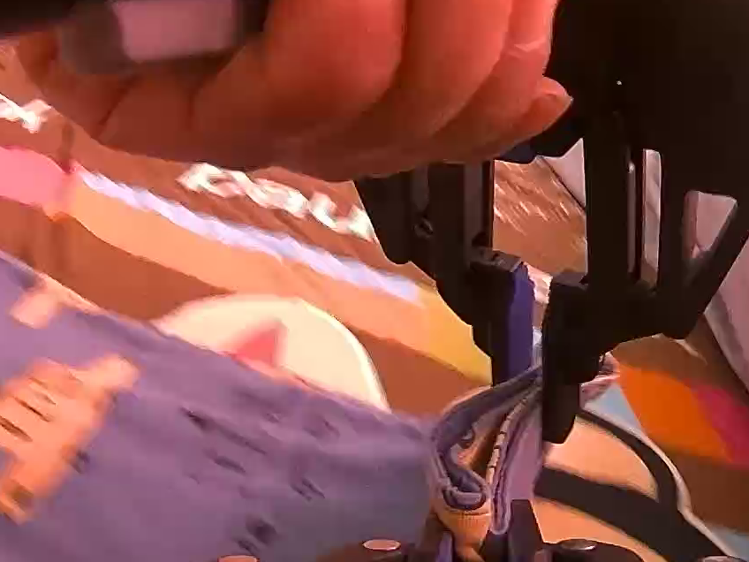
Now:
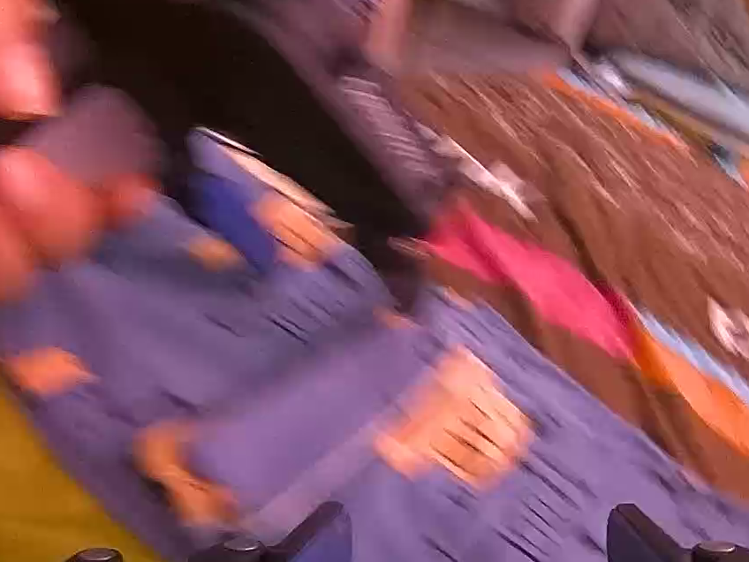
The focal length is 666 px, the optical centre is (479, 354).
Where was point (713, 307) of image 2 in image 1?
[201, 167]
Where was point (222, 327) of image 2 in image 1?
out of view
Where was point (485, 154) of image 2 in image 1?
[20, 95]
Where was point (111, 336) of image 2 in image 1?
out of view
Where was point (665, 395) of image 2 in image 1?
[62, 224]
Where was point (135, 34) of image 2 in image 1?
out of view
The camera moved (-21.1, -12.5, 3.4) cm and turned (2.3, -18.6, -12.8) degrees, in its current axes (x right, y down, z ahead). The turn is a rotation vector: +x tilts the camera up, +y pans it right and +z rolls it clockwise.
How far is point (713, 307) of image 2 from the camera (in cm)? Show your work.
Match in image 1: (201, 167)
Lens distortion: too large to triangulate
Depth by eye: about 51.3 cm
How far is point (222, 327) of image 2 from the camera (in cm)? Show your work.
Match in image 1: out of view, so can't triangulate
Depth by eye: about 25.2 cm
